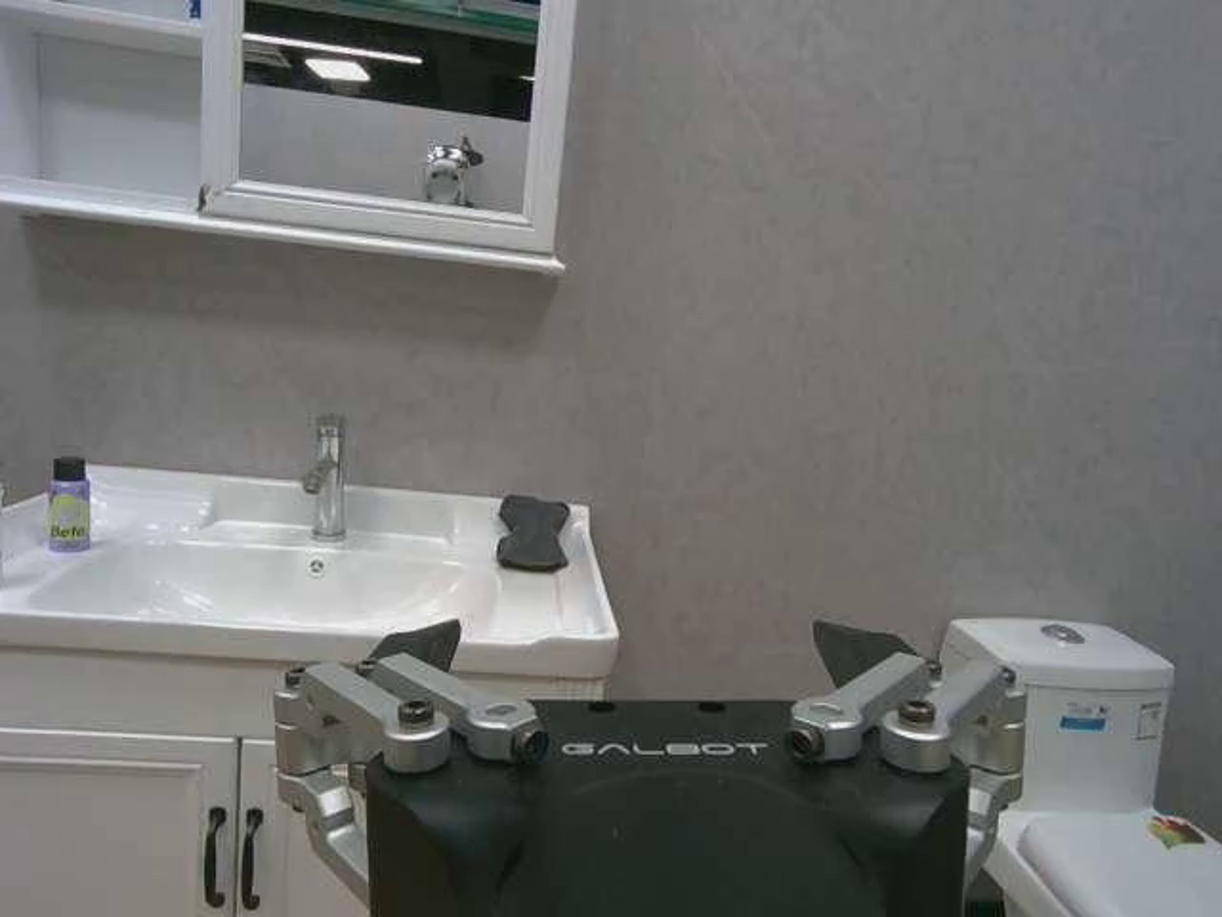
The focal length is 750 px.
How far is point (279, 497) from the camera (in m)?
1.176
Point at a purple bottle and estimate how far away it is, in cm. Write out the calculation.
Pixel: (69, 486)
Edge pixels: (68, 457), (68, 551)
Size in the image = 551 - 457 = 94 px
True size ~ 12.4 cm
Depth = focal length * true size / size in the image = 750 * 12.4 / 94 = 98.9 cm
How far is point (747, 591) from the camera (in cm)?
131.0
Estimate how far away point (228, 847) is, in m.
0.810
